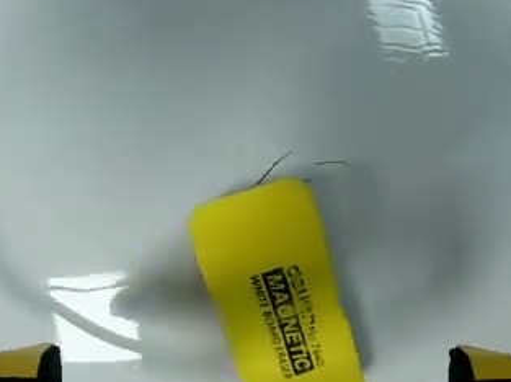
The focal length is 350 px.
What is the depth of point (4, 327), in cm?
14.1
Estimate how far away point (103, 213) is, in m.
0.15
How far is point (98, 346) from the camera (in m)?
0.15
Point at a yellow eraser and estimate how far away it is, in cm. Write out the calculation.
Position in the image: (263, 253)
Opposite edges: (223, 329), (336, 292)
Size in the image = sqrt((336 - 223)**2 + (329 - 292)**2) = 119 px
Actual size ~ 4.6 cm
Depth = focal length * actual size / size in the image = 350 * 4.6 / 119 = 13.5 cm
